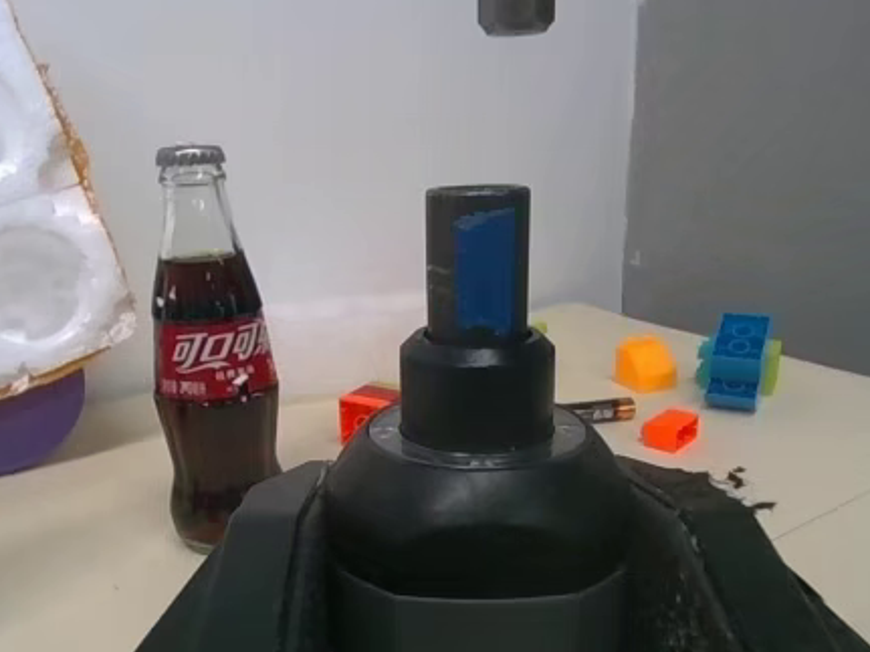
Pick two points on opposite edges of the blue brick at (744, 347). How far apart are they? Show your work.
True span ≈ 3.1 cm
Edges: (714, 344), (764, 350)
Apparent span = √((764 - 714)² + (350 - 344)²) = 50 px
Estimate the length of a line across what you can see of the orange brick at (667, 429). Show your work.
True span ≈ 3.3 cm
Edges: (642, 429), (697, 429)
Apparent span = 697 - 642 = 55 px
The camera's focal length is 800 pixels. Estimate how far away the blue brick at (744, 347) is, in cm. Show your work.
Distance = focal length · true span / apparent span = 800 · 3.1 / 50 = 49.6 cm
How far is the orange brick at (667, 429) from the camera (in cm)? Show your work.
Distance = focal length · true span / apparent span = 800 · 3.3 / 55 = 48.0 cm
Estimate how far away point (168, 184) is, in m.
0.34
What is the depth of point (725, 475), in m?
0.42
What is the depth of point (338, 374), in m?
0.59
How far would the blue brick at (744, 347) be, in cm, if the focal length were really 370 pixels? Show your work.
Distance = focal length · true span / apparent span = 370 · 3.1 / 50 = 22.9 cm
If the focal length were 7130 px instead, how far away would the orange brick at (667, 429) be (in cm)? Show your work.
Distance = focal length · true span / apparent span = 7130 · 3.3 / 55 = 427.8 cm
